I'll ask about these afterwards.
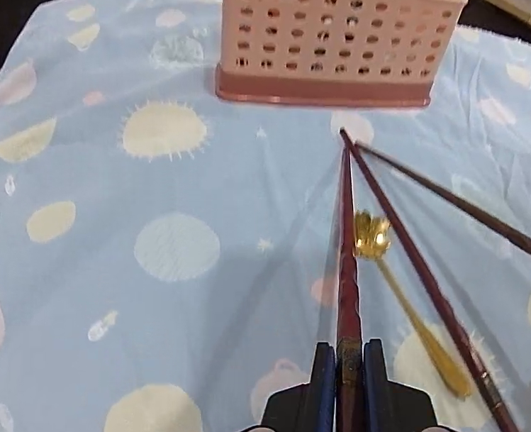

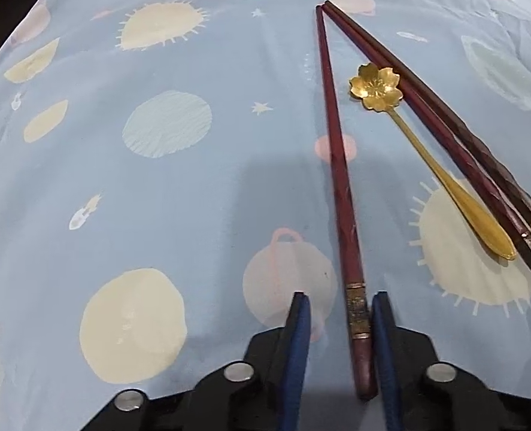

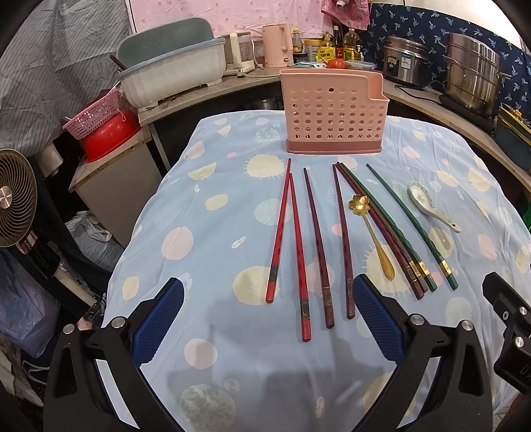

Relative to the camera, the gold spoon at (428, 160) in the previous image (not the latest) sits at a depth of 15 cm.
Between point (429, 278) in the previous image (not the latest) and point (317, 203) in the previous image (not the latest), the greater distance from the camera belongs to point (317, 203) in the previous image (not the latest).
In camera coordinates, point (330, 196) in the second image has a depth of 15 cm.
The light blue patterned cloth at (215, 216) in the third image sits 27 cm from the camera.
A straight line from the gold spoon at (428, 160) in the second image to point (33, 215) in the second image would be 19 cm long.
